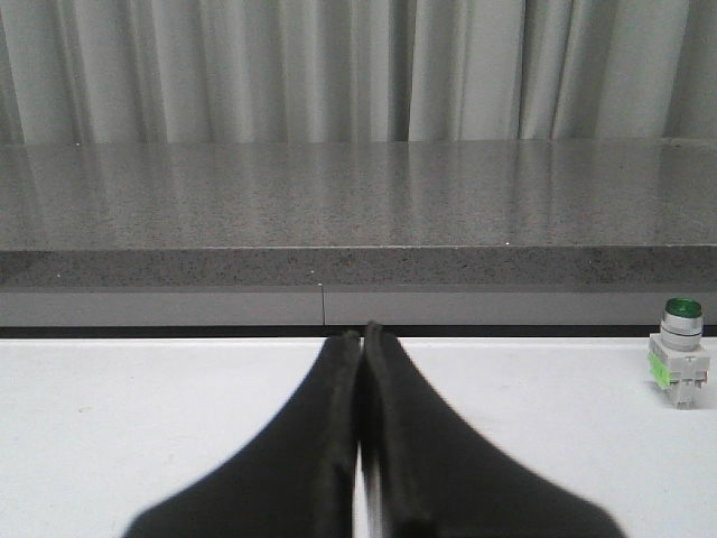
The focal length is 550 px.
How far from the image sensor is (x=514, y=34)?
102.4 cm

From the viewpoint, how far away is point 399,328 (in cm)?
55.6

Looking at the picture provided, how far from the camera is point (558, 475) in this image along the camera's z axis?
14.47 inches

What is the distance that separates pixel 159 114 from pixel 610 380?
3.252ft

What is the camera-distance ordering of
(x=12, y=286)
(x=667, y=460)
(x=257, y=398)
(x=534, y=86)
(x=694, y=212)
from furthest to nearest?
1. (x=534, y=86)
2. (x=694, y=212)
3. (x=12, y=286)
4. (x=257, y=398)
5. (x=667, y=460)

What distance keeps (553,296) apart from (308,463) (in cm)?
49.9

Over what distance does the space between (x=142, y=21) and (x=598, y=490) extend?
1090mm

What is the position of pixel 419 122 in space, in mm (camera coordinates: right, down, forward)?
(120, -243, 1099)

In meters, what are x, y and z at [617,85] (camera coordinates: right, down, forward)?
(0.517, -0.317, 1.108)

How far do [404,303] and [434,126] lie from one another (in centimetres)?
65.3

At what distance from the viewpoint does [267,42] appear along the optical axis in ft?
3.533

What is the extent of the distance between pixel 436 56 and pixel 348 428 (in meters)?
1.065

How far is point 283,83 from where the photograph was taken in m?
1.114

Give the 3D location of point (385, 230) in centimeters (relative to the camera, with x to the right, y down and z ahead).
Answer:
(2.7, -1.4, 56.1)

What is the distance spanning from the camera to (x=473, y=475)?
2.64 inches

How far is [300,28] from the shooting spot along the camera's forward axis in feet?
3.475

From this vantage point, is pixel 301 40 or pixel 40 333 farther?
pixel 301 40

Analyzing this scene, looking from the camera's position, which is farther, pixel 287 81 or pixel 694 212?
pixel 287 81

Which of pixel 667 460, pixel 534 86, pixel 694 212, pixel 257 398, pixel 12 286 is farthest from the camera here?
pixel 534 86

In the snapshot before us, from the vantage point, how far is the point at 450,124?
1121 millimetres

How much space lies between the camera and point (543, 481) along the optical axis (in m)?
0.066

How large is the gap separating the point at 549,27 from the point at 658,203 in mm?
527

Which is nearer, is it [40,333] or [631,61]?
[40,333]
